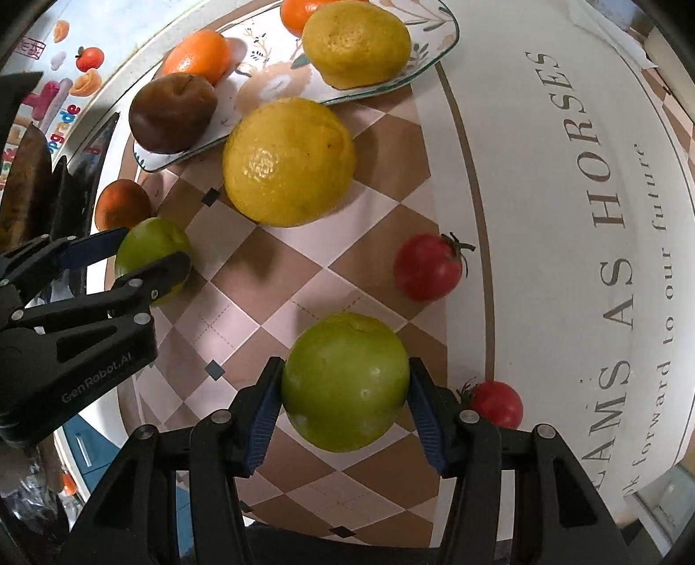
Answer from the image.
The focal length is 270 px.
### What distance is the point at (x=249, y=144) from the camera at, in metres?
0.092 m

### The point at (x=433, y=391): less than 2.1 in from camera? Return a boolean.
false

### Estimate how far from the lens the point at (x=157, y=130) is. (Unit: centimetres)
12.5 cm

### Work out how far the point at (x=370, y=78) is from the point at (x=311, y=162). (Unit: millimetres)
68 mm

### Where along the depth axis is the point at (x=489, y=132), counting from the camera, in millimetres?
122 mm

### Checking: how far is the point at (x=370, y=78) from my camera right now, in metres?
0.113 m

